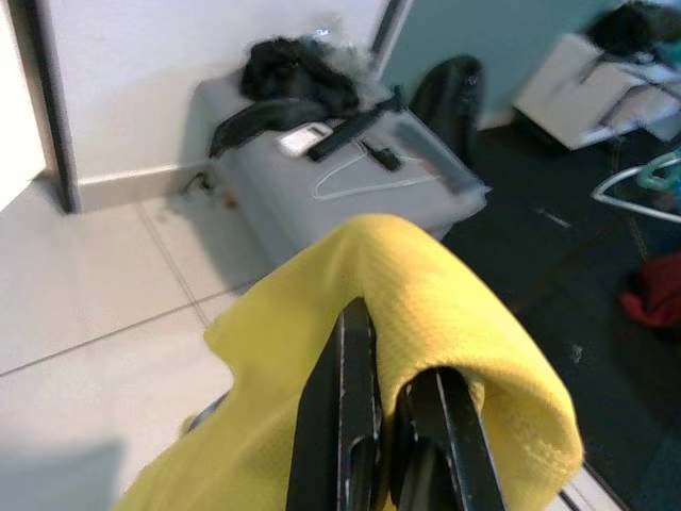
The spot at pixel (361,136) — depth? [m] 1.027
Distance of the spot at pixel (369,371) from the lens? [m] 0.072
Find the distance between the spot at pixel (344,290) and the camera. [m] 0.118
What's the as-the-crow-flies distance from the spot at pixel (369,371) to the spot at pixel (134,94)? [m] 1.045
